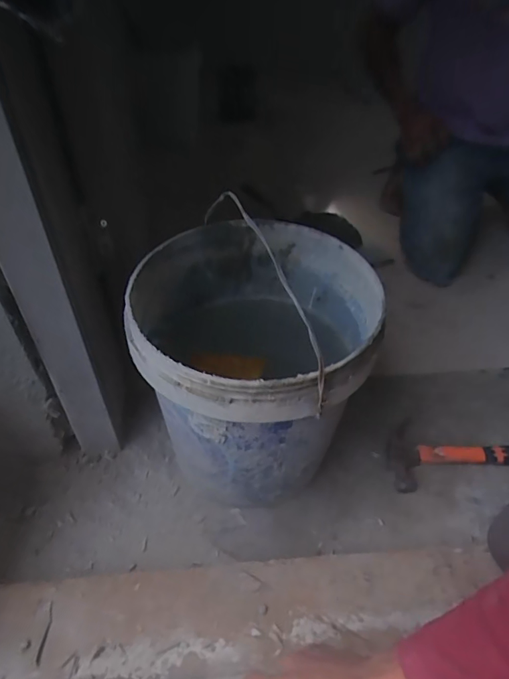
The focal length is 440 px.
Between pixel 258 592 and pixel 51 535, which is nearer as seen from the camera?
pixel 258 592

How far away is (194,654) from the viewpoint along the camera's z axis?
0.477m

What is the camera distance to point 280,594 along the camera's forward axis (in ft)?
1.719

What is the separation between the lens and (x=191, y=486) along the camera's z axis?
0.682 metres

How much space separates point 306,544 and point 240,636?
16.5 cm

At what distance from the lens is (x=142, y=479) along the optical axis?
691mm

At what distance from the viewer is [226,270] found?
674 mm

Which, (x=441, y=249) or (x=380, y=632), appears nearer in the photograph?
(x=380, y=632)

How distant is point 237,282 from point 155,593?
0.432m

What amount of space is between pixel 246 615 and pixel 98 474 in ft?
1.047

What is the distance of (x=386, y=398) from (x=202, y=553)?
42.9cm

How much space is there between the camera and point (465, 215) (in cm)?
110.4

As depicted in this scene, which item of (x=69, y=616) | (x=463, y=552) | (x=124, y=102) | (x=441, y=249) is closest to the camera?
(x=69, y=616)

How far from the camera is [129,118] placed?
127.5 centimetres

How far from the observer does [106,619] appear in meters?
0.496

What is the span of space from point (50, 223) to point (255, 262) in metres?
0.307

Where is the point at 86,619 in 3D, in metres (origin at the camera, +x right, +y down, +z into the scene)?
(-0.188, 0.314, 0.495)

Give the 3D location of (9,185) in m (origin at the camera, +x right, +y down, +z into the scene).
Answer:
(-0.226, -0.142, 0.406)

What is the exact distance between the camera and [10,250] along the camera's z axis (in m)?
0.451

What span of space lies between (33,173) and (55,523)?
483mm

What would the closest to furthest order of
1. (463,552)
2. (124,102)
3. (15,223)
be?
(15,223) → (463,552) → (124,102)

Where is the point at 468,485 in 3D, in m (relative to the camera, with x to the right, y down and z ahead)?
(0.343, 0.234, 0.707)

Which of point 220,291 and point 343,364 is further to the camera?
point 220,291
